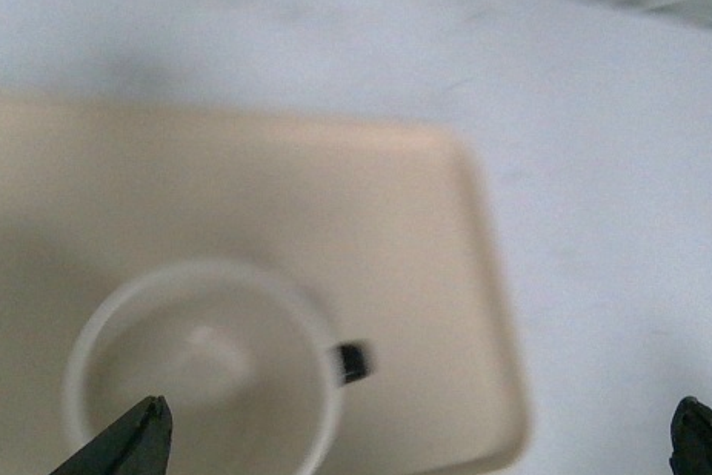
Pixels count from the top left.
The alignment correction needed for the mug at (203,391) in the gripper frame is 8.1 cm left and 12.7 cm down.
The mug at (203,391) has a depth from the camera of 29.4 cm.
